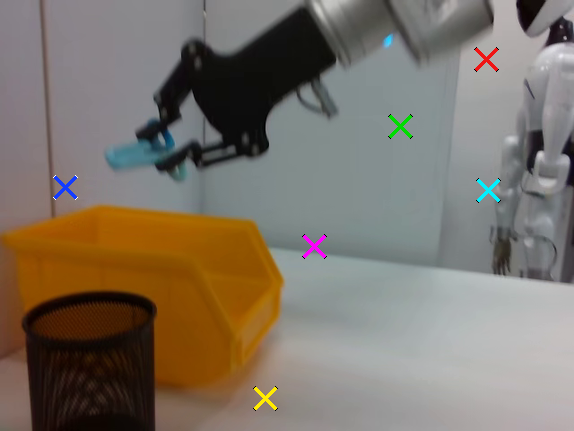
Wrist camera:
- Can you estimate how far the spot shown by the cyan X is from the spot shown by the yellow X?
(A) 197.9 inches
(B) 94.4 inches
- (B)
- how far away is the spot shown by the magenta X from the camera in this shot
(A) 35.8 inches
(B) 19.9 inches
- (A)
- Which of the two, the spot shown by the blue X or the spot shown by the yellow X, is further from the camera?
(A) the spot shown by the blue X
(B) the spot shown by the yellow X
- (A)
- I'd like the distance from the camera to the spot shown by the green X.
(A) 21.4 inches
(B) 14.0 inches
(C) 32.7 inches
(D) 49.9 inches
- (C)
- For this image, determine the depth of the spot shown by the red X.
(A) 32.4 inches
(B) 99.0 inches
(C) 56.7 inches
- (B)
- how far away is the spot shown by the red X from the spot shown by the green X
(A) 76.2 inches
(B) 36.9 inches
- (A)
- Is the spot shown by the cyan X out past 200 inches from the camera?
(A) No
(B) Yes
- (A)
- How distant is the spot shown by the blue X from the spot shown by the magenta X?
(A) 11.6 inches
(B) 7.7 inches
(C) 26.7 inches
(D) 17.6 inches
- (D)
